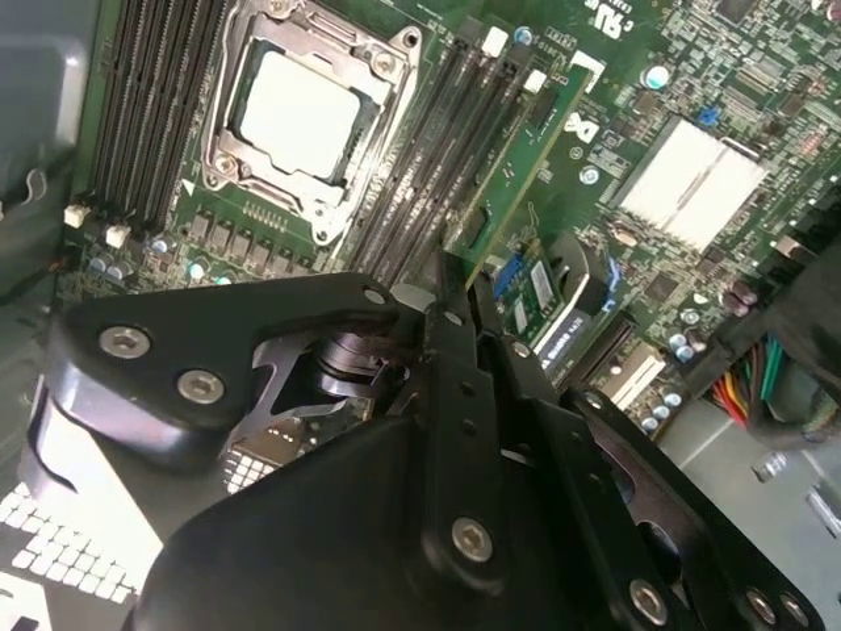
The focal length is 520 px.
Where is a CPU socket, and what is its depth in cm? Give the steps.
Position in the image: (310, 101)
Opposite edges: (213, 99), (391, 141)
Size in the image = √((391 − 213)² + (141 − 99)²) = 183 px
True size ≈ 7.8 cm
Depth = focal length × true size ÷ size in the image = 520 × 7.8 ÷ 183 = 22.2 cm
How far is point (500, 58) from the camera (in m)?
0.20
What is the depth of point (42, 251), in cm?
25.2
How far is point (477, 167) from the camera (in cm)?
22.6
